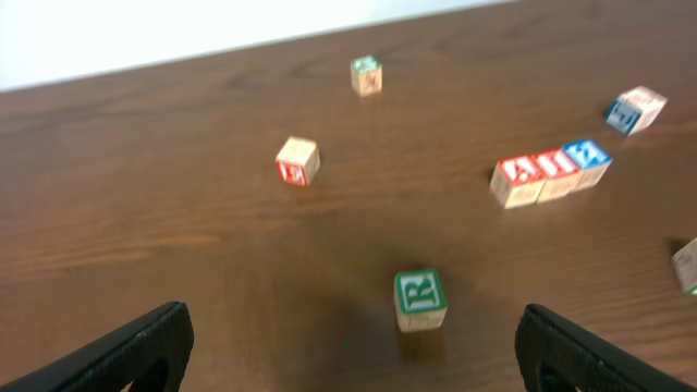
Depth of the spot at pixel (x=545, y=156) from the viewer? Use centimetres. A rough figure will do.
approximately 30 cm
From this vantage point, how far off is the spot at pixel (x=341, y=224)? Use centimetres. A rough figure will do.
approximately 31 cm
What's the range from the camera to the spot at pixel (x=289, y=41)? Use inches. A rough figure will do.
approximately 21 in
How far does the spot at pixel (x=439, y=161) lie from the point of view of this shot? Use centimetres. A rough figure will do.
approximately 35 cm
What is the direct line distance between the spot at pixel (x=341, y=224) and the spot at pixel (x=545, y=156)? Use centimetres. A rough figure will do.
approximately 18 cm
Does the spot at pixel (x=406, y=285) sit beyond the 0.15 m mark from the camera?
yep
